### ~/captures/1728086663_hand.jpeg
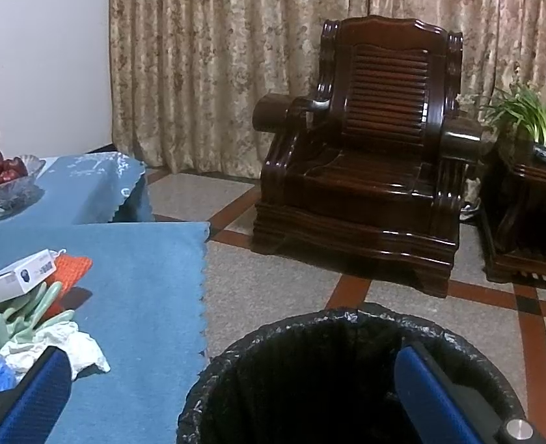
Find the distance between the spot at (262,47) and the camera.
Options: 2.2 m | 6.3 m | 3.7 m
2.2 m

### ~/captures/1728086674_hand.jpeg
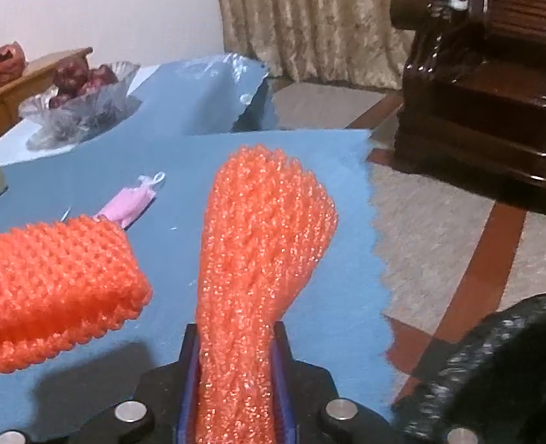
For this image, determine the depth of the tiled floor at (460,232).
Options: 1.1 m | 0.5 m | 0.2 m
1.1 m

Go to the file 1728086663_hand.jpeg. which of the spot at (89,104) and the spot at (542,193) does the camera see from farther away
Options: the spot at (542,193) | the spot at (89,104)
the spot at (89,104)

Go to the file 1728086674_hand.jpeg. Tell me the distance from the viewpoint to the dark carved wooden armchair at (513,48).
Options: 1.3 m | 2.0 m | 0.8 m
1.3 m

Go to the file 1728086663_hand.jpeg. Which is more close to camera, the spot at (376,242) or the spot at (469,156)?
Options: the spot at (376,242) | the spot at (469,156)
the spot at (469,156)

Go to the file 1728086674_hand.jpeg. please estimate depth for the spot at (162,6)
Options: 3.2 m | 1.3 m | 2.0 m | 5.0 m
2.0 m

